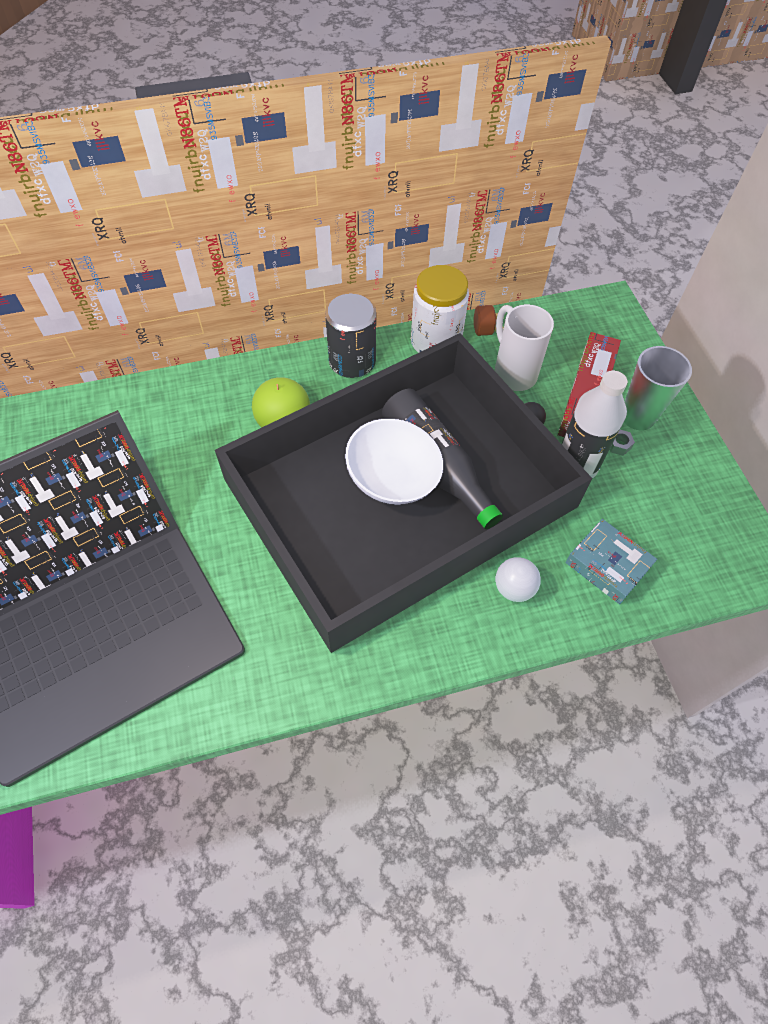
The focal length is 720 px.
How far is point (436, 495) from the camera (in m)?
1.006
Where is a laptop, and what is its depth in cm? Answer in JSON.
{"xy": [94, 597], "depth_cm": 91.3}
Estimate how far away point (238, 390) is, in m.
1.097
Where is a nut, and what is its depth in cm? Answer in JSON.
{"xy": [626, 440], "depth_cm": 105.2}
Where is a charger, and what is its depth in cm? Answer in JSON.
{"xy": [485, 320], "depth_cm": 112.5}
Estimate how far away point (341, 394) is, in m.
1.001
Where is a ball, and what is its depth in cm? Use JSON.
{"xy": [518, 579], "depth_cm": 88.8}
